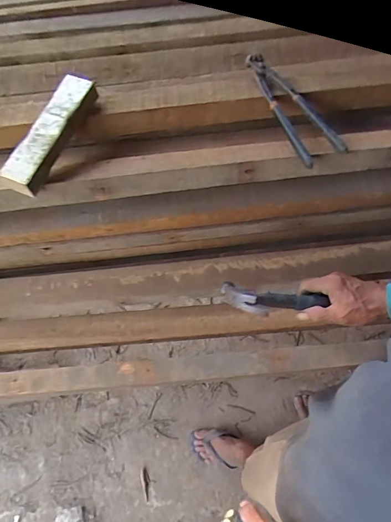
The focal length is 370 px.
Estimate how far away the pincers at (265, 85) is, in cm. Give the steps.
Edges: (245, 61), (313, 163)
Real span ≈ 19.2 cm
Span in the image = √((313 − 245)² + (163 − 61)²) = 123 px
Distance from the camera = focal length × real span ÷ span in the image = 370 × 19.2 ÷ 123 = 57.8 cm
